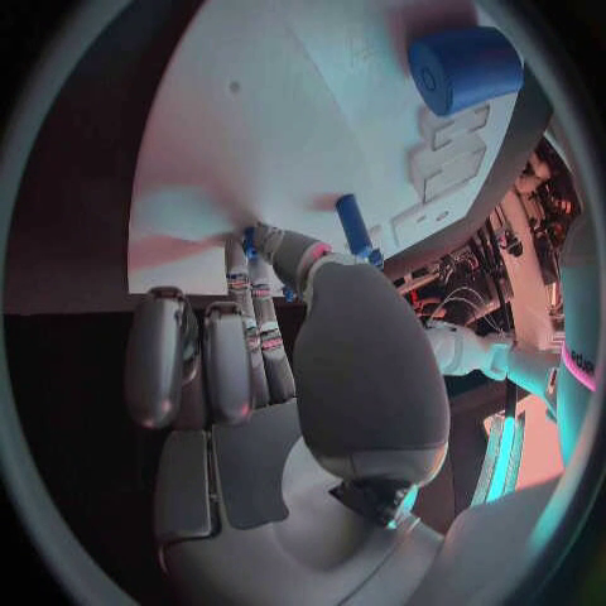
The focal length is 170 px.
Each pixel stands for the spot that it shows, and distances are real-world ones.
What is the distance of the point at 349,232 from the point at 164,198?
122 mm

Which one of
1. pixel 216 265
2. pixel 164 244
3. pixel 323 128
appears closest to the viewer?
pixel 323 128

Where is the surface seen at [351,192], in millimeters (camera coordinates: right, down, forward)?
(45, -75, 128)

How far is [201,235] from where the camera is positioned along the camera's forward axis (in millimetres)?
115

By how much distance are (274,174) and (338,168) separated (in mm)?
46

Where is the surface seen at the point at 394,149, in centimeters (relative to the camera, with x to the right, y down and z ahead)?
(7.0, -9.0, 9.3)

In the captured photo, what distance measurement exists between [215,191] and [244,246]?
0.138 ft

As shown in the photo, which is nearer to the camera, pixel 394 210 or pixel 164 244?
pixel 164 244

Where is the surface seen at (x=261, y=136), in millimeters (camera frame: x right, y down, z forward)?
(-19, -68, 70)

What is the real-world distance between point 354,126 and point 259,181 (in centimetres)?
6.4

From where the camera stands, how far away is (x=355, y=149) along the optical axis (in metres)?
0.091

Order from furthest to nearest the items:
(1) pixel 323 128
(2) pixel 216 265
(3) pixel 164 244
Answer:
(2) pixel 216 265, (3) pixel 164 244, (1) pixel 323 128

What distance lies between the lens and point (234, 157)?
7.4 centimetres

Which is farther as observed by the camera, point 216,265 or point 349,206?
point 216,265

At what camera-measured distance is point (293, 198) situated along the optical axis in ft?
0.387

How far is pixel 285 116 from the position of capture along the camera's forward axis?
64 millimetres

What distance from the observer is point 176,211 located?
0.086 m

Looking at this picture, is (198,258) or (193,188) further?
(198,258)

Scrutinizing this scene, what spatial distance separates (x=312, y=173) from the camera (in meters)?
0.102

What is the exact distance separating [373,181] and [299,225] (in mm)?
72

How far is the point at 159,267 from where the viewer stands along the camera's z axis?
4.79 inches

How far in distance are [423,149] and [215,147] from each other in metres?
0.149

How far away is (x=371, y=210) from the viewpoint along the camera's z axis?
0.158 meters
